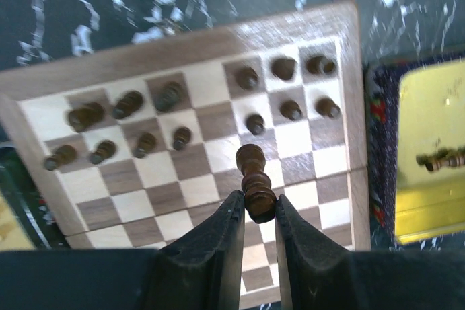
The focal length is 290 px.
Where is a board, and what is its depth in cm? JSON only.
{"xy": [127, 202], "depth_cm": 25.9}
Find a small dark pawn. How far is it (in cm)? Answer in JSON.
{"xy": [182, 134], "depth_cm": 23.4}
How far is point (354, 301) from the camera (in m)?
0.030
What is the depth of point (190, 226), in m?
0.277
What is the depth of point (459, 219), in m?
0.305
